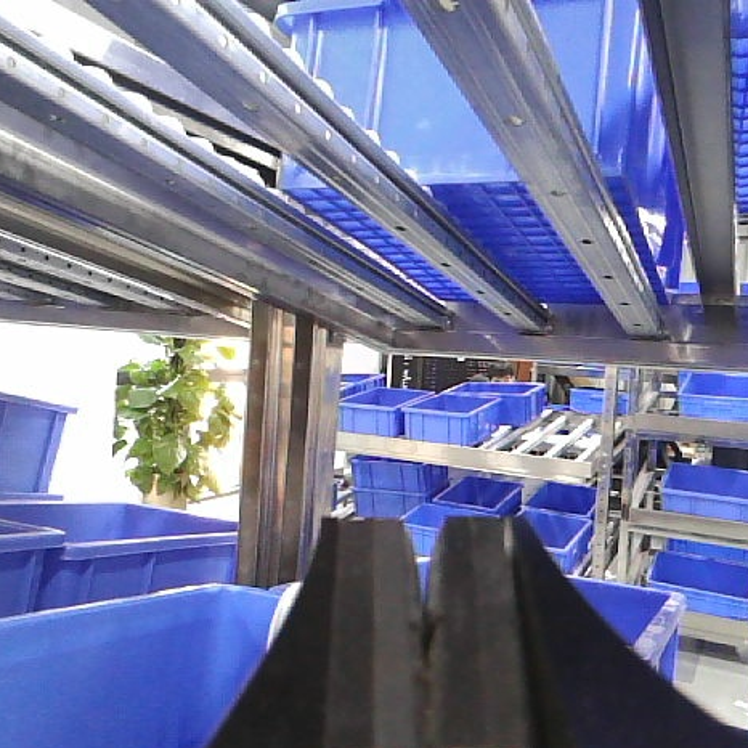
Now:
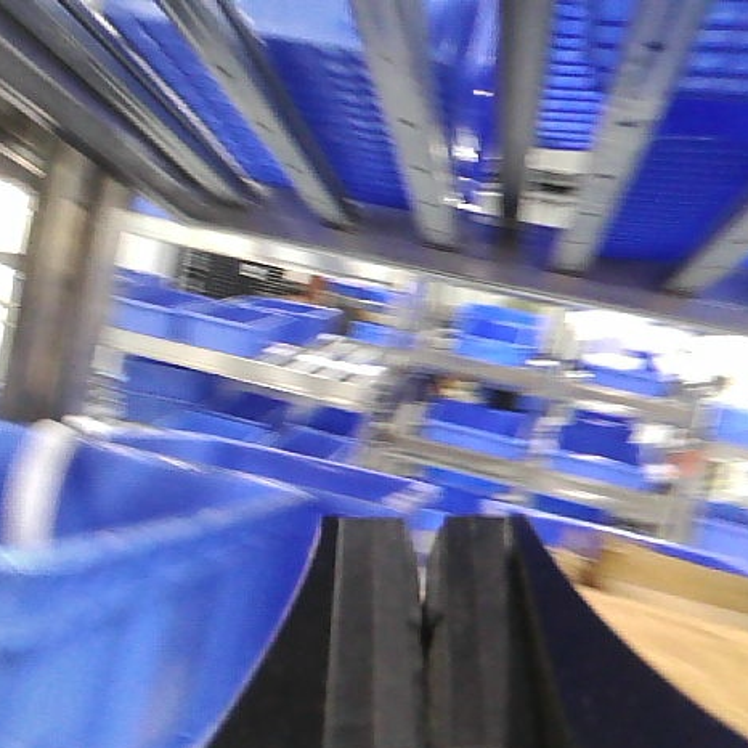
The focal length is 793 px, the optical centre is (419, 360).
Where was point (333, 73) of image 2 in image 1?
[503, 202]
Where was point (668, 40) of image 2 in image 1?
out of view
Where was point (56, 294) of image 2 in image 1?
[282, 435]
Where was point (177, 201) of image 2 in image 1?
[379, 335]
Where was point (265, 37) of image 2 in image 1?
[430, 185]
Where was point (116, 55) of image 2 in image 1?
[306, 228]
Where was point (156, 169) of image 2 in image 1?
[356, 311]
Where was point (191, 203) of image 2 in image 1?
[393, 333]
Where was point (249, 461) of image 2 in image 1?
hidden
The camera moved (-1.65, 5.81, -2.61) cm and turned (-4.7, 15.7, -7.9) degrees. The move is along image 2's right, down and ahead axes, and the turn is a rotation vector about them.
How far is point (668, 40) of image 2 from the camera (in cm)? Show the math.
Same point in image 1: out of view, so can't triangulate
Estimated depth ≈ 44.5 cm
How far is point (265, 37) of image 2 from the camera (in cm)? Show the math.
Same point in image 1: (430, 185)
Lens distortion: small
Without the rotation = (430, 185) rotated by (4.7, -15.7, 7.9) degrees = (237, 97)
Shift in y = 97 − 37 = 60 px
Pixels from centre = 97 − 360 = -263 px
Depth = (focal length × move down − pixels from centre × move ahead) / shift = (793 × 5.81 − (-263) × (-2.61)) / 60 = (4607.33 − 686.43) / 60 = 3920.9 / 60 = 65.3 cm
